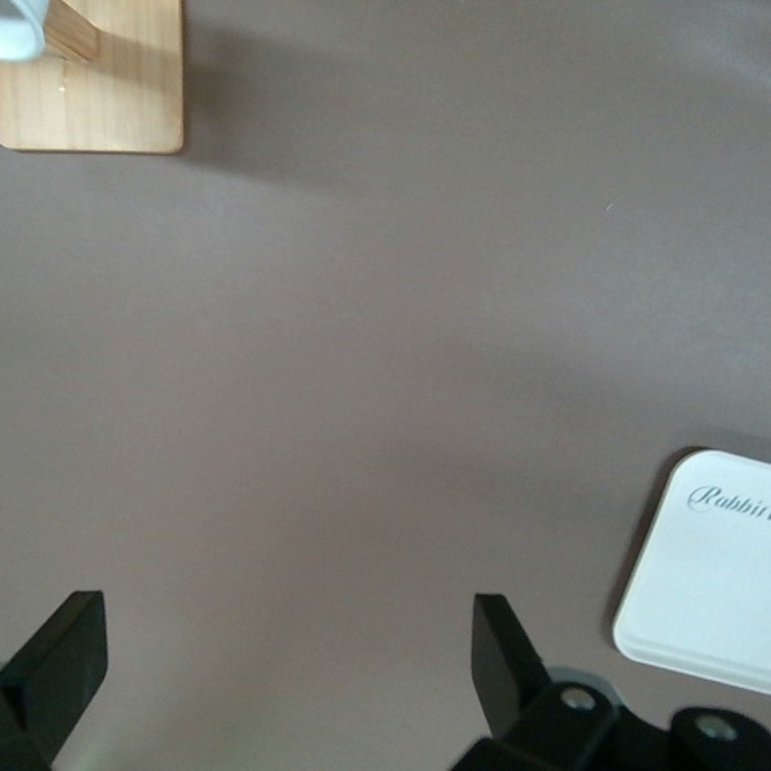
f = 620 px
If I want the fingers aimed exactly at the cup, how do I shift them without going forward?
left: 143 millimeters; up: 220 millimeters
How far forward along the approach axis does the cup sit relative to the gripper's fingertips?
146 millimeters
